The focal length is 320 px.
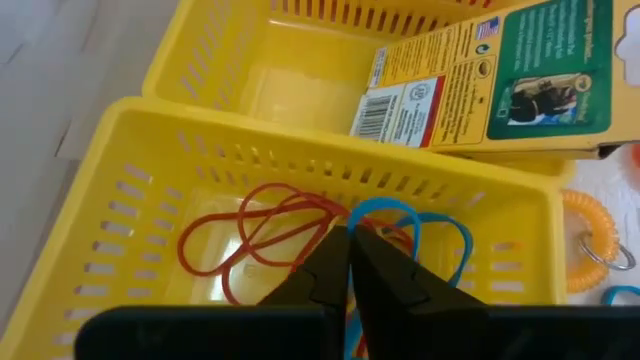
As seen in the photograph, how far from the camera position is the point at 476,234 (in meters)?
0.13

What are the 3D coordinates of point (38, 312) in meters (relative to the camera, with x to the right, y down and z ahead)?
(-0.079, 0.036, 0.089)

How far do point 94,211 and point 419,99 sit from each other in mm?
132

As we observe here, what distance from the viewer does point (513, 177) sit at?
10.6cm

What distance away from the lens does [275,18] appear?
0.621 feet

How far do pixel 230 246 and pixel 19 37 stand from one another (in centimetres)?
17.6

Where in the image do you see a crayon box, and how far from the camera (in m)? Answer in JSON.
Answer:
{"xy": [500, 80], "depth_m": 0.124}

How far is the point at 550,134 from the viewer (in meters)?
0.10

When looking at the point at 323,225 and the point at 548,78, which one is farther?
the point at 323,225

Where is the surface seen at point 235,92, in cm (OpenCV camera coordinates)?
(-4.5, -4.7, 16.9)

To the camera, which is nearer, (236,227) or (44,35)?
(236,227)

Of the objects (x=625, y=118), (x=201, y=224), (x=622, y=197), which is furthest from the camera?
(x=622, y=197)

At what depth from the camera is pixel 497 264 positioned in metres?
0.12

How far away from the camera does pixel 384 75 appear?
0.553 feet

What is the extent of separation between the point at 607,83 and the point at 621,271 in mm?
112

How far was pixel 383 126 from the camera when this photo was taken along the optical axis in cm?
15.1

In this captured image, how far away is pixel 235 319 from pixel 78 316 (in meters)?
0.10

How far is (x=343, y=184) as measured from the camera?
12.9cm

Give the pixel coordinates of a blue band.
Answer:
(466, 241)
